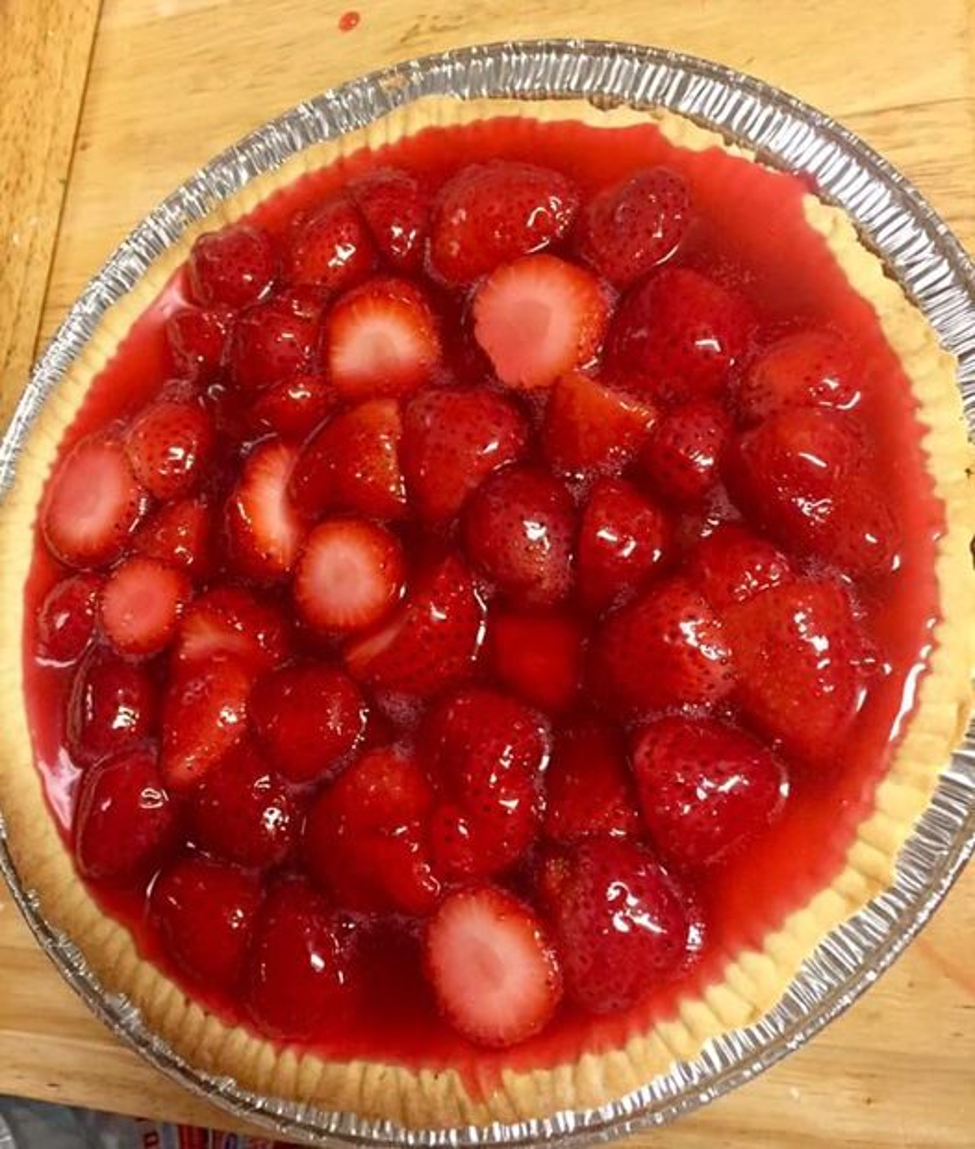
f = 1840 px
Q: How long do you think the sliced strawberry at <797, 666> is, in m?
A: 0.040
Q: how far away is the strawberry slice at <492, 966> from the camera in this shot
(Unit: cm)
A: 41.3
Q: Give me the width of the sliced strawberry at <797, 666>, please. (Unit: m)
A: 0.028
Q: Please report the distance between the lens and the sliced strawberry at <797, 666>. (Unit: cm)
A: 40.4
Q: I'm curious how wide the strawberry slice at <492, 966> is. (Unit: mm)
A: 28
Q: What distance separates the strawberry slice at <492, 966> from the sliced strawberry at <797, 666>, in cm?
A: 9.6
